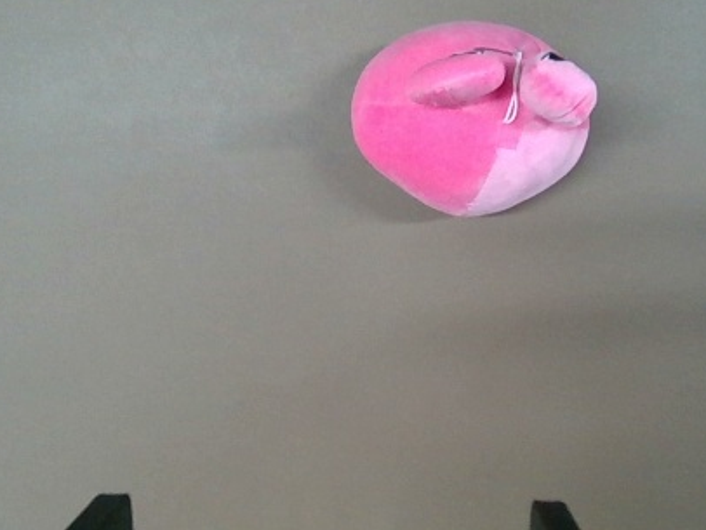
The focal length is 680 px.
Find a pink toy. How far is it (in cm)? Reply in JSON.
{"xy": [470, 112], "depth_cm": 53.5}
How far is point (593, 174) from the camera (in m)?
0.61
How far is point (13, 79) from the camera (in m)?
0.61
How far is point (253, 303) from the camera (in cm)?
64.8
